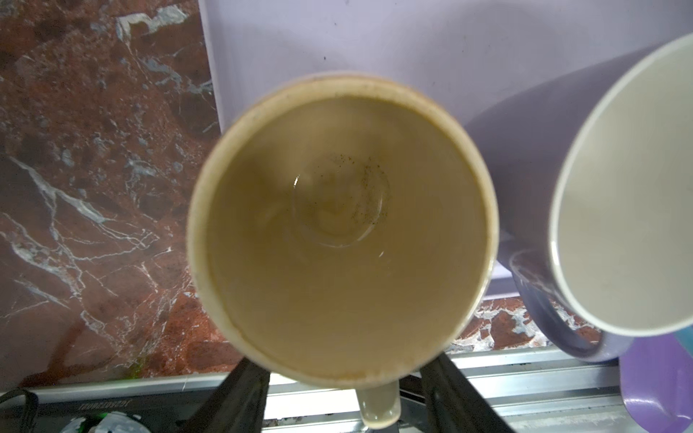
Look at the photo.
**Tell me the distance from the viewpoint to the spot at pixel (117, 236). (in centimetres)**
~15.1 centimetres.

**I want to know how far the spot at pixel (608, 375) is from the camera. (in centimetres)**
~20.5 centimetres.

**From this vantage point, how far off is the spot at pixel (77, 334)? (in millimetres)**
~163 millimetres.

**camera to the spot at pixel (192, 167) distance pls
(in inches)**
~5.7 inches.

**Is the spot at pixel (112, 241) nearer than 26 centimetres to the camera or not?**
Yes.

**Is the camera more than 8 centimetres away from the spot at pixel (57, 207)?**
Yes.

